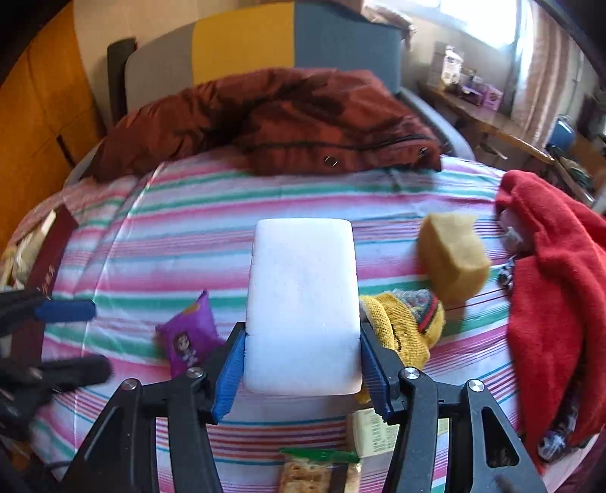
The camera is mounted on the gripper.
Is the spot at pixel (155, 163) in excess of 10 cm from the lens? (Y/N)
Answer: Y
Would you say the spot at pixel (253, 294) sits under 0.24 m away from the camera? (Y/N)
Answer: Y
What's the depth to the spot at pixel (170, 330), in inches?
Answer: around 5.6 in
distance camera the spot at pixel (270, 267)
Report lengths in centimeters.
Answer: around 11.9 cm
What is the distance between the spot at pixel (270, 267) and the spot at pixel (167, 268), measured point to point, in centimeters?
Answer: around 14.3 cm
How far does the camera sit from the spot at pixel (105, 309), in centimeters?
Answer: around 17.1 cm
